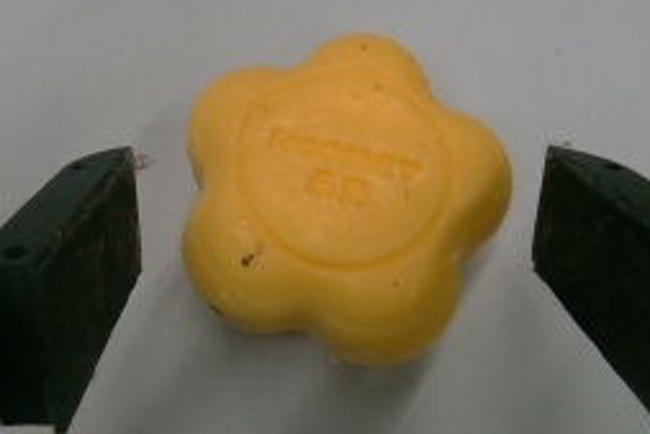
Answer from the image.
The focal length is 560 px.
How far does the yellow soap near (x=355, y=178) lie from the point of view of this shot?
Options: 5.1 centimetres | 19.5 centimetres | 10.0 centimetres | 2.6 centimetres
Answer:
10.0 centimetres
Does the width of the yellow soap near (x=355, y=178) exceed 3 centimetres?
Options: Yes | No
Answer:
Yes
